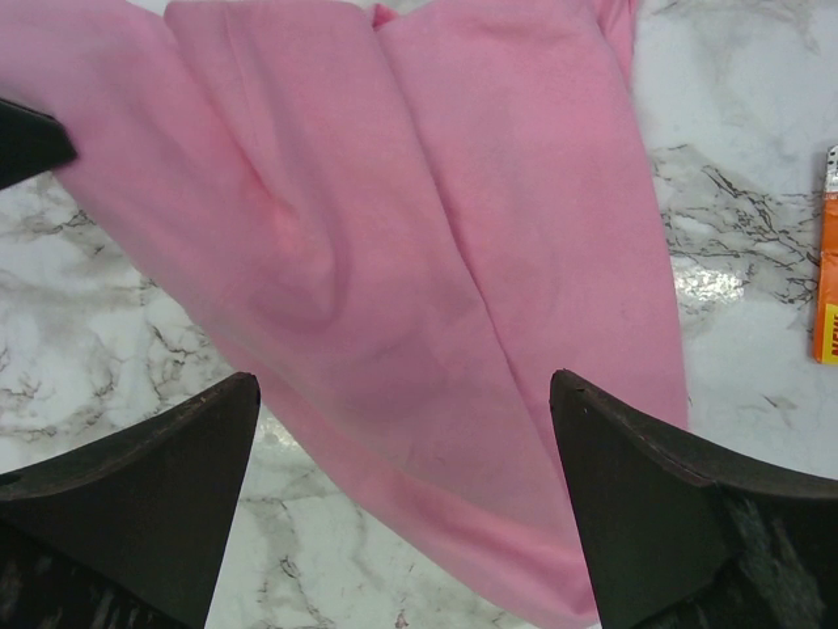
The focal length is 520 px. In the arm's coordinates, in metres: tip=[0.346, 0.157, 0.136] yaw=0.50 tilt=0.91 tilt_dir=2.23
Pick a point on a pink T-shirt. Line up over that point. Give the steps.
Pink T-shirt: at (400, 210)
Spot straight below the gripper: (445, 365)
Error right in the picture ≈ -0.018 m
Error up in the picture ≈ 0.068 m
Picture right, in the arm's axes = (cos(yaw), sin(yaw)) = (cos(0.50), sin(0.50)) = (0.878, 0.479)
Picture up, in the arm's axes = (-sin(yaw), cos(yaw)) = (-0.479, 0.878)
Move = error right × picture right + error up × picture up = -0.018 × (0.878, 0.479) + 0.068 × (-0.479, 0.878) = (-0.048, 0.051) m
Target = tip + move = (0.346, 0.157) + (-0.048, 0.051) = (0.298, 0.208) m
Length of the move = √((-0.048)² + 0.051²) = 0.070 m
Already lined up (within 0.02 m)? 0.070 ≥ 0.02, so no
